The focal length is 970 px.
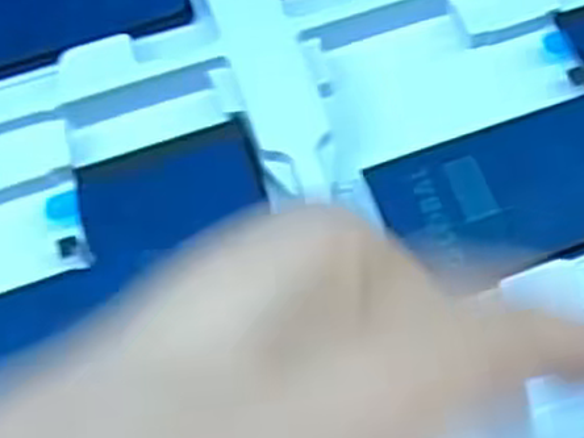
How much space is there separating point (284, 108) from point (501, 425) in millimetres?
139

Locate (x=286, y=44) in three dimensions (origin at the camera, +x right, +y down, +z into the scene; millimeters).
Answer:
(-1, -46, 255)

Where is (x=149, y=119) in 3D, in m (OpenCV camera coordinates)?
(-0.036, -0.026, 0.255)

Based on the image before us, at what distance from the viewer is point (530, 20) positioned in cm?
25.7

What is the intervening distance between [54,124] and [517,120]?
11.7 centimetres

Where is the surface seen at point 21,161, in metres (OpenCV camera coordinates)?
(-0.066, -0.015, 0.252)

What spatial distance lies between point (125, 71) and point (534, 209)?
112 millimetres

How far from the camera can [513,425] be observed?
12.1cm

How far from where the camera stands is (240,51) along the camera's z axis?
0.833ft

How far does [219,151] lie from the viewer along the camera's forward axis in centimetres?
25.0

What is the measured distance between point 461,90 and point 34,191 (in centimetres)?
11.0

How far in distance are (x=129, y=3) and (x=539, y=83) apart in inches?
4.57

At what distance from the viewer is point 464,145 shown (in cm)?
24.3

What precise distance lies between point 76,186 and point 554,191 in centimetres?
11.7

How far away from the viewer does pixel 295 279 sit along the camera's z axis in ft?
0.405

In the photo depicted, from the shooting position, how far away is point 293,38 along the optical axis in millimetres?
256

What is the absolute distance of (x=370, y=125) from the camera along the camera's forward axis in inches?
9.81

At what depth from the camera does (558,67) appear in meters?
0.250
